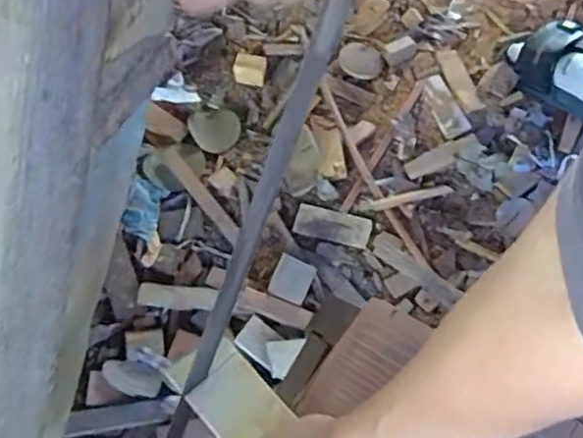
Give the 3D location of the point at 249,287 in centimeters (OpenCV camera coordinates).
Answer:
(-6.2, 10.5, 97.9)

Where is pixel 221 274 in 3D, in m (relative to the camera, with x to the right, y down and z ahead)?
(-0.109, 0.088, 1.013)

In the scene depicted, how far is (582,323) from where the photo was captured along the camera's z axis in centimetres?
19.9

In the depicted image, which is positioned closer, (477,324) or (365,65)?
(477,324)

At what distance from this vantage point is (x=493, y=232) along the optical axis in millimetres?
1009

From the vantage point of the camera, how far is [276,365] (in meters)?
0.93

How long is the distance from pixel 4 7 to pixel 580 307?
0.20 m

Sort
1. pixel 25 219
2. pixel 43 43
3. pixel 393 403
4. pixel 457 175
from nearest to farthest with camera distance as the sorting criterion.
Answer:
pixel 43 43
pixel 25 219
pixel 393 403
pixel 457 175

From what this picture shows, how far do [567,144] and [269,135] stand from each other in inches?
21.09

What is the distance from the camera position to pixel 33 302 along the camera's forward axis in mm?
253

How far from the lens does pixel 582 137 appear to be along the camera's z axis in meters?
1.05

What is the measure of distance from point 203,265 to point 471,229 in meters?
0.44

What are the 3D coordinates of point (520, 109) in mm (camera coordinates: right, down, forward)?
(417, -199, 1091)

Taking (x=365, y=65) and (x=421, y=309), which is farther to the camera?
(x=365, y=65)

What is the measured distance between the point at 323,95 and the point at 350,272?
1.158ft

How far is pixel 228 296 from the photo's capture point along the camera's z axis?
1.359 ft

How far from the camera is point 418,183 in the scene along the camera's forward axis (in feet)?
3.44

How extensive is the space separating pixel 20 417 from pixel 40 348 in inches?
1.78

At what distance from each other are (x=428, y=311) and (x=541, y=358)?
0.76 meters

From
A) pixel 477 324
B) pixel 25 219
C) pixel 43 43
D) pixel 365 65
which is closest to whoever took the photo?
pixel 43 43

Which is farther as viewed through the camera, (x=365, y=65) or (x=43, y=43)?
(x=365, y=65)

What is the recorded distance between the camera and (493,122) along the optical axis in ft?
3.61

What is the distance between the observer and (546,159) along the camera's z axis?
1051 millimetres
